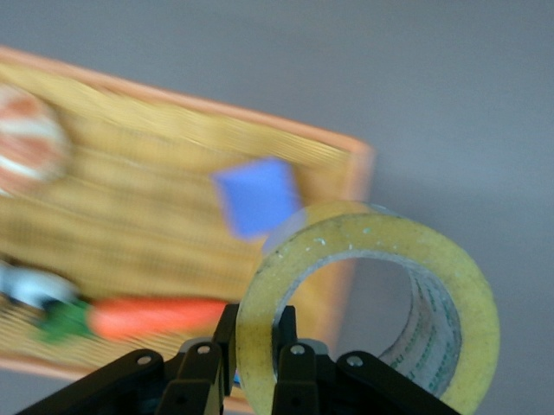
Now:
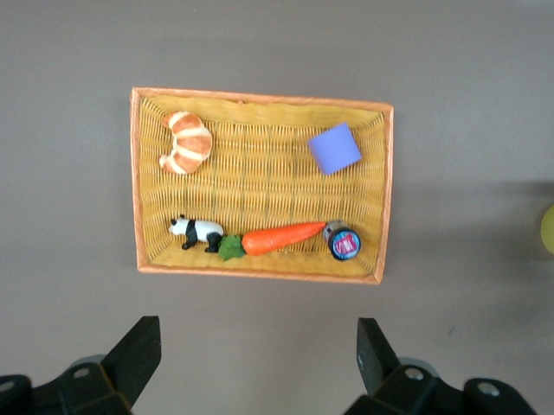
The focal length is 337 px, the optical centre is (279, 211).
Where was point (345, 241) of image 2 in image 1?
hidden
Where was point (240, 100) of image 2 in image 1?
[102, 87]
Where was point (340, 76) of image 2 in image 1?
[295, 79]
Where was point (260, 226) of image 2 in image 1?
[133, 289]
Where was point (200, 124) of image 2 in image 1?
[39, 116]
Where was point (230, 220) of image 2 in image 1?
[84, 274]
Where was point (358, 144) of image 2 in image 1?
[306, 192]
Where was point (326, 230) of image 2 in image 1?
hidden
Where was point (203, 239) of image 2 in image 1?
[29, 302]
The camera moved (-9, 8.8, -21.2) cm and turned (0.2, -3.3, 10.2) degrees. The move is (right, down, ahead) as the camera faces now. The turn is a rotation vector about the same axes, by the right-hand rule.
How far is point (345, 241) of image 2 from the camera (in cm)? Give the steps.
Same point in image 1: hidden, so can't triangulate
Estimated depth ≈ 50.7 cm
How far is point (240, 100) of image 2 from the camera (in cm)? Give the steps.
Same point in image 1: (102, 87)
Lens distortion: small
With the camera's turn undone = (102, 87) rotated by (-0.2, 3.3, -10.2) degrees = (108, 123)
Parallax in x = 108 - 240 = -132 px
Pixels from centre = 108 - 279 = -171 px
Depth = (focal length * move right - pixels from centre * move ahead) / parallax = (337 * (-9) - (-171) * (-21.2)) / (-132) = (-3033 - 3625.2) / (-132) = -6658.2 / (-132) = 50.4 cm
